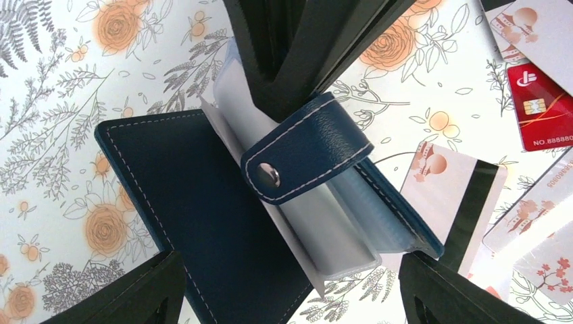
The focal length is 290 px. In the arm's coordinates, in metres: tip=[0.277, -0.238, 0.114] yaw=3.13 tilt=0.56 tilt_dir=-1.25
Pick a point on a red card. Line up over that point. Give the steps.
Red card: pixel (542, 100)
Spot straight below the gripper: (305, 251)
Offset right in the image ≈ 0.133 m
Offset up in the image ≈ 0.076 m
Image right, in the arm's axes = (cos(yaw), sin(yaw)) = (cos(3.13), sin(3.13)) = (-1.000, 0.012)
Image up, in the arm's axes = (-sin(yaw), cos(yaw)) = (-0.012, -1.000)
Move = offset right × image right + offset up × image up = 0.133 × (-1.000, 0.012) + 0.076 × (-0.012, -1.000) = (-0.134, -0.074) m
Goal = tip + move = (0.277, -0.238) + (-0.134, -0.074) = (0.143, -0.312) m
Distance to move = √((-0.134)² + (-0.074)²) = 0.153 m
Lined up before moving (within 0.02 m)? 0.153 ≥ 0.02, so no
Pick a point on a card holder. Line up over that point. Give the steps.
Card holder: pixel (201, 210)
Spot straight below the gripper: (305, 251)
Offset right in the image ≈ -0.037 m
Offset up in the image ≈ 0.018 m
Image right, in the arm's axes = (cos(yaw), sin(yaw)) = (cos(3.13), sin(3.13)) = (-1.000, 0.012)
Image up, in the arm's axes = (-sin(yaw), cos(yaw)) = (-0.012, -1.000)
Move = offset right × image right + offset up × image up = -0.037 × (-1.000, 0.012) + 0.018 × (-0.012, -1.000) = (0.037, -0.018) m
Goal = tip + move = (0.277, -0.238) + (0.037, -0.018) = (0.314, -0.256) m
Distance to move = √(0.037² + (-0.018)²) = 0.041 m
Lined up before moving (within 0.02 m)? 0.041 ≥ 0.02, so no
